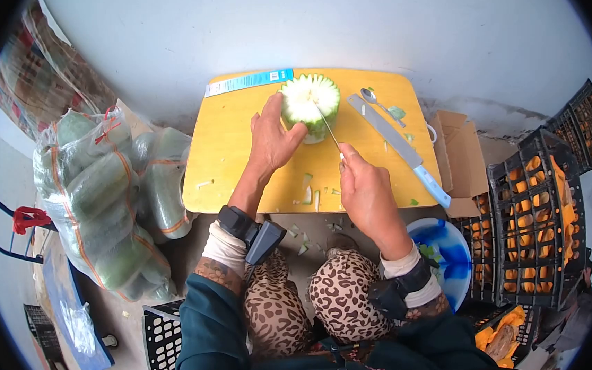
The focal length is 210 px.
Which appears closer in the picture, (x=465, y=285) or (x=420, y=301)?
(x=420, y=301)

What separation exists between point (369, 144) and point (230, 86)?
1.280 feet

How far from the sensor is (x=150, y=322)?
15.88 inches

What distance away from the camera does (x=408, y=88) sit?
49.1cm

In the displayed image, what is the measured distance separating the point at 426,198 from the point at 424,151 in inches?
4.66

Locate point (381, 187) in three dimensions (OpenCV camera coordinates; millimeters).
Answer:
(102, 3, 240)

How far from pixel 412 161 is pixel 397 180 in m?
0.060

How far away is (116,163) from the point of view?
1.172 ft

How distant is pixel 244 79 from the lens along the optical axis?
0.520m

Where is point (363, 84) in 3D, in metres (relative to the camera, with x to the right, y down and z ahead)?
(0.180, -0.270, 0.504)

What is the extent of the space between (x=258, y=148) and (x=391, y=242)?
0.225m

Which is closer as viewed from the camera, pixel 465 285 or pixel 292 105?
pixel 292 105

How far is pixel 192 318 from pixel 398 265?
0.885 ft

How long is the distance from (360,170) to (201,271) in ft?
0.808

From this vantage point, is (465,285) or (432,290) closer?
(432,290)

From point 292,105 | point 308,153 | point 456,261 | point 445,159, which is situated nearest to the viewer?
point 292,105

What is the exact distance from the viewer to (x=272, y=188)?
1.404ft

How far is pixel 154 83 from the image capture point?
556 millimetres

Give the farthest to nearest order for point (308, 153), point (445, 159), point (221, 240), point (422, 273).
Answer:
point (445, 159), point (308, 153), point (221, 240), point (422, 273)

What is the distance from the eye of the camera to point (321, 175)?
0.432 meters

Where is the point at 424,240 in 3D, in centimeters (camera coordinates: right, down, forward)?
(46.7, 20.3, 65.9)

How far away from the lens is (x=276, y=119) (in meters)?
0.311

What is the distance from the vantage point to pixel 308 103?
0.344m
